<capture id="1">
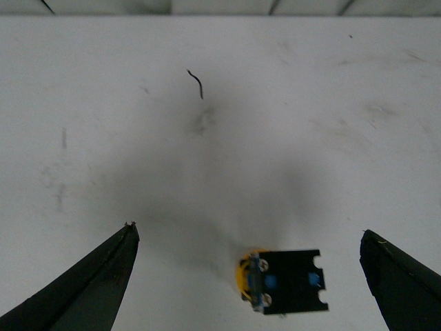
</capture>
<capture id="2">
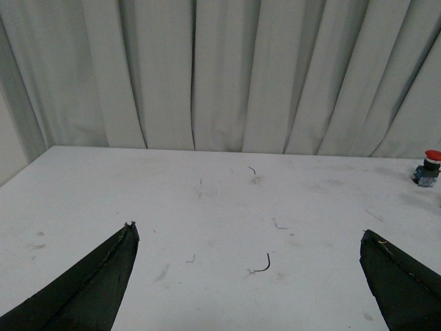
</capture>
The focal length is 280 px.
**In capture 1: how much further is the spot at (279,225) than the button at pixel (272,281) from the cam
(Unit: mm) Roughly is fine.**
87

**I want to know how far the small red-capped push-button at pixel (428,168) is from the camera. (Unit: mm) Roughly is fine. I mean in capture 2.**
590

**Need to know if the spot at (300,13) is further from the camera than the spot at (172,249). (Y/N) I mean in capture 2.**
Y

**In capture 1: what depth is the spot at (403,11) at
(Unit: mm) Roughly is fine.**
310

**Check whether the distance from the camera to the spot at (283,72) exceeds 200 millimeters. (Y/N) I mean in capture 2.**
Y

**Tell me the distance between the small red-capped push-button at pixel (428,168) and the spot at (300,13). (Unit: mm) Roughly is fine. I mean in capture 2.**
425

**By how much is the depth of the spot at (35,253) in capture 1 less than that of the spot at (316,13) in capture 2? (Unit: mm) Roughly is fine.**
322

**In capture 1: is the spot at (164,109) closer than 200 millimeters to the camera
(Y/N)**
N

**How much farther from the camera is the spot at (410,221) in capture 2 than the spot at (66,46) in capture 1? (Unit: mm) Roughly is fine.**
242

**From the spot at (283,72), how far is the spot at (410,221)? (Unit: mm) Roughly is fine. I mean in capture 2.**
378

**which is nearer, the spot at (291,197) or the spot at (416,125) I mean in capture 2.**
spot at (291,197)

